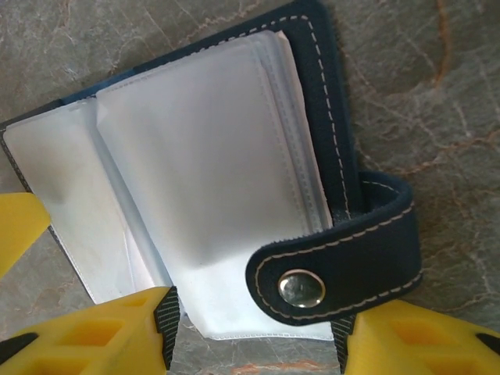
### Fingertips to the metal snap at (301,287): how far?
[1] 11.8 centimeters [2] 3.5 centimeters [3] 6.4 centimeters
2

